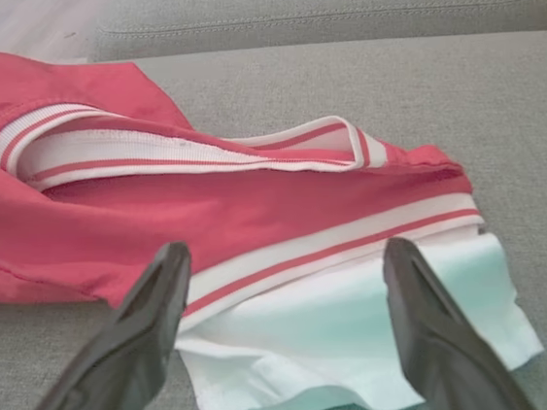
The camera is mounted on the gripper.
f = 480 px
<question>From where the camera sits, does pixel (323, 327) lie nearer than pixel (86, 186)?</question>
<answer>yes</answer>
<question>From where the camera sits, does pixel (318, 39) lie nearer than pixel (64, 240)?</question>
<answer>no</answer>
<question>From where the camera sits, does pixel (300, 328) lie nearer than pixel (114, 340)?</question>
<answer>no</answer>
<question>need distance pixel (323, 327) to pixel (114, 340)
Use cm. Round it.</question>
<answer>11</answer>
